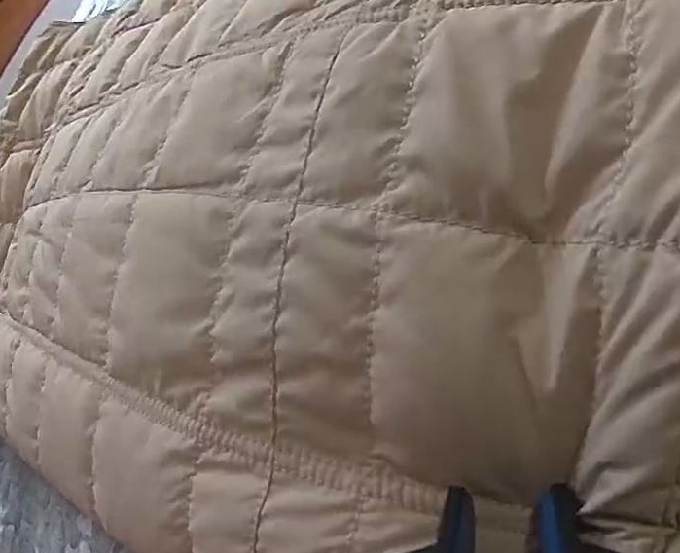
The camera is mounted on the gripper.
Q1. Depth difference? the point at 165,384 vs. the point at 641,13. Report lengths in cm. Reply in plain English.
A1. Roughly 7.7 centimetres.

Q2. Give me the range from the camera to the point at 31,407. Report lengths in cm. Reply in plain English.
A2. I'd estimate 25.3 centimetres.

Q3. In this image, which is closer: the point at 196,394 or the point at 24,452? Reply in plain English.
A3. The point at 196,394, it seems.

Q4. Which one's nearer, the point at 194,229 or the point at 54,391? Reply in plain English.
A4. The point at 194,229 sits closer.

